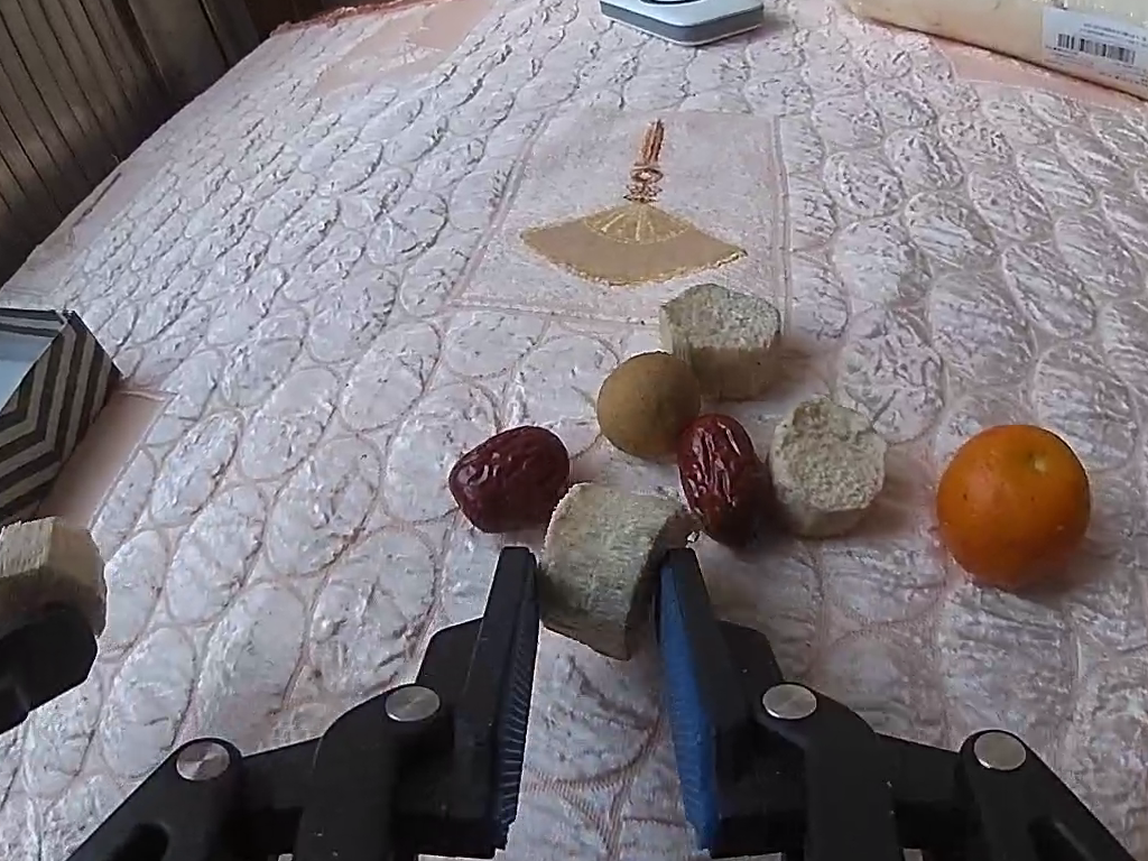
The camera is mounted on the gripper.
The distance from the camera to the wrapped white radish @ (1083, 33) comes out to 23 cm.
In reality, the longan @ (648, 406) is 2 cm wide.
The longan @ (648, 406) has a depth from the camera of 15 cm.
The orange @ (1012, 503) is at a depth of 11 cm.
